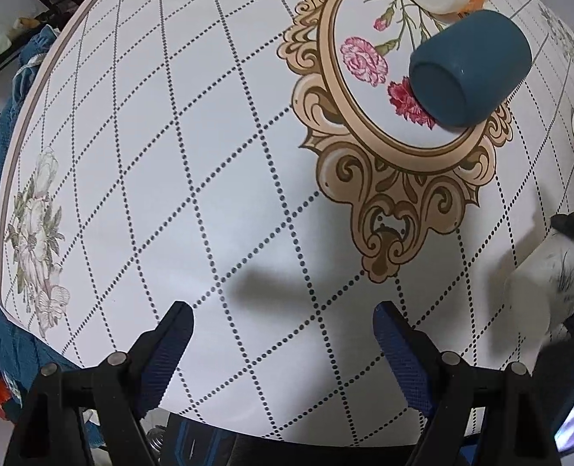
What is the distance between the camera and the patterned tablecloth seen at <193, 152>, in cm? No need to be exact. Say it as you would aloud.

seventeen centimetres

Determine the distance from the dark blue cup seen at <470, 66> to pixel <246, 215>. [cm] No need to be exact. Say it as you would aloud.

eighteen centimetres

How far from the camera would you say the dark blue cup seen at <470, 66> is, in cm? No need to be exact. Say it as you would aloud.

eleven centimetres

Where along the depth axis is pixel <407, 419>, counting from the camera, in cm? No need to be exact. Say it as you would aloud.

sixteen centimetres

